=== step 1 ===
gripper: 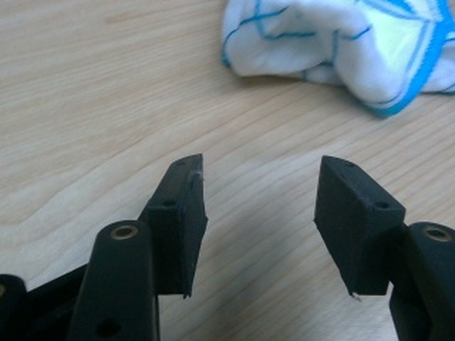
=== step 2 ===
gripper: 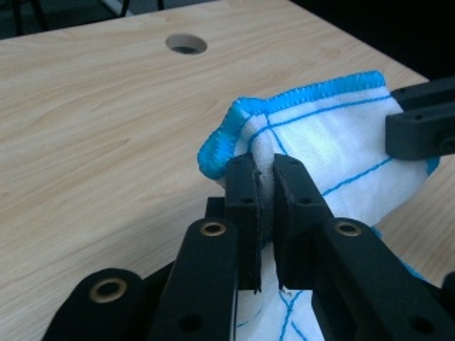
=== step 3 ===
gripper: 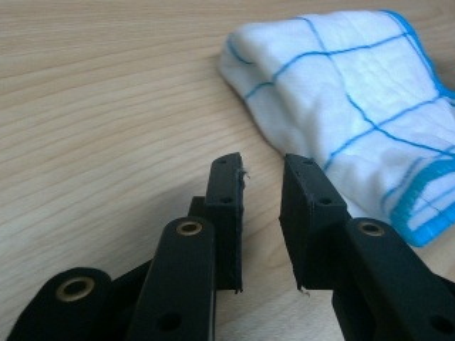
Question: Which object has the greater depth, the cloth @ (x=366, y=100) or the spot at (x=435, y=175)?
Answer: the cloth @ (x=366, y=100)

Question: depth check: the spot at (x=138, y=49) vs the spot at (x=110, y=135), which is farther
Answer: the spot at (x=138, y=49)

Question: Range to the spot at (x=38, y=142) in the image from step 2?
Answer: ~9.4 inches

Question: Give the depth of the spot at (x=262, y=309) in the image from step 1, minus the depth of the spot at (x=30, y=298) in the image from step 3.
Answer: 0.9 inches

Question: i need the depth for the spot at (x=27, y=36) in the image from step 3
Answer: ~5.7 inches

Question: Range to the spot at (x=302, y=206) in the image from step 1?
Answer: ~5.2 inches

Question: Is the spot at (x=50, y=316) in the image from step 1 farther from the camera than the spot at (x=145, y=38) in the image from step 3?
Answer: no

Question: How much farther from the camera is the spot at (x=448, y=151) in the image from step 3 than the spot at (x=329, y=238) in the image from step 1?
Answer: 2.2 inches

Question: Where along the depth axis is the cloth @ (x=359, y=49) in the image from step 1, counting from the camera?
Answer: ~5.5 inches

